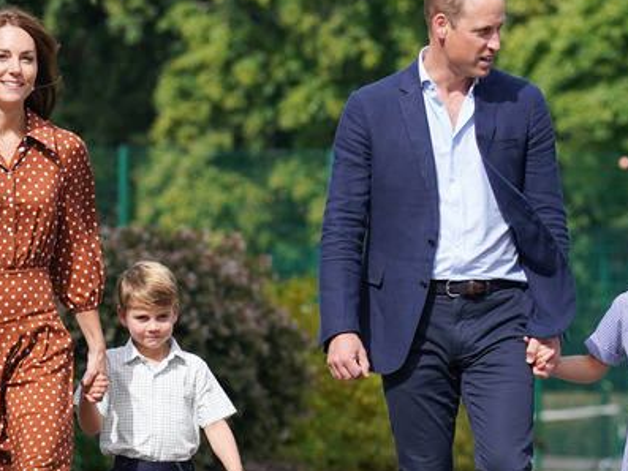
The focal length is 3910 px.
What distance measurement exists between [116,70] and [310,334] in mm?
32522

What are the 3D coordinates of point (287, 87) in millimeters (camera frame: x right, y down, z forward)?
(-389, -2141, 56586)

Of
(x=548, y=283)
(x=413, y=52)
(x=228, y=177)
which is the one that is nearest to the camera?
(x=548, y=283)

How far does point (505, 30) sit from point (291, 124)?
330cm

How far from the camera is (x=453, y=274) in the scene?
1177 centimetres

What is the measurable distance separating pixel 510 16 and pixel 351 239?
44.1m

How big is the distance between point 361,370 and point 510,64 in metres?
39.9

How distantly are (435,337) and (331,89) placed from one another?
144 feet

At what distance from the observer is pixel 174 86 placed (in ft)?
186

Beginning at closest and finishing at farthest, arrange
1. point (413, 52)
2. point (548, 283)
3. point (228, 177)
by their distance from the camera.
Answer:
point (548, 283)
point (228, 177)
point (413, 52)

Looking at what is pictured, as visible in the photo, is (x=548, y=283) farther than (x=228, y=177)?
No

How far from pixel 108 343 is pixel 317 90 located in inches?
1256

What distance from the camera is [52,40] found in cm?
1229

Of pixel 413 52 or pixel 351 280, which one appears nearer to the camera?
pixel 351 280

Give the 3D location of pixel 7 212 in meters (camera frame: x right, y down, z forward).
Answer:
(-0.93, -0.07, 11.77)

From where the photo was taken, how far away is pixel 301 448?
27.8 metres

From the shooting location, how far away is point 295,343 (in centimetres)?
2651

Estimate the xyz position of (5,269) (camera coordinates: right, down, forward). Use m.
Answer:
(-0.93, 0.10, 11.82)

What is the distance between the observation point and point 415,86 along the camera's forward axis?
12061 millimetres

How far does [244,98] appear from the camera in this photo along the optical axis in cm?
5642

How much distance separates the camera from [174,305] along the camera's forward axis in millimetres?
12557

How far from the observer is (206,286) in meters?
25.2

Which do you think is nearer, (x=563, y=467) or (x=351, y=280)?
(x=351, y=280)
